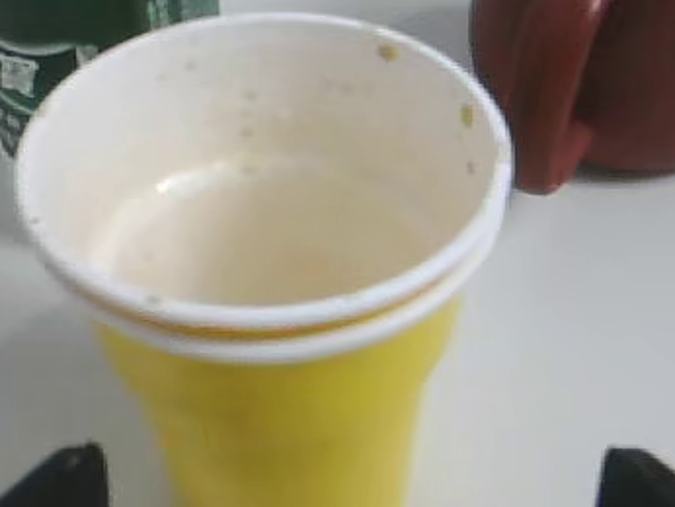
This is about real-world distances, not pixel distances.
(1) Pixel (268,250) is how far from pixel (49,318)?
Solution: Best guess: 8.1 centimeters.
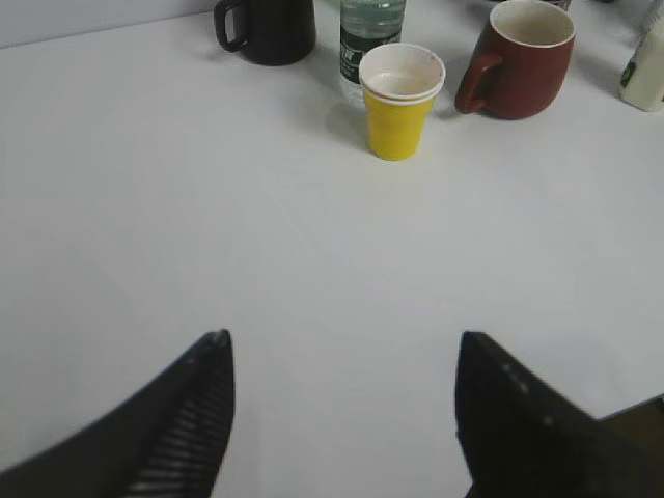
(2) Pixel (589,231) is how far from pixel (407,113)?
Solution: Best guess: 18.0 centimeters.
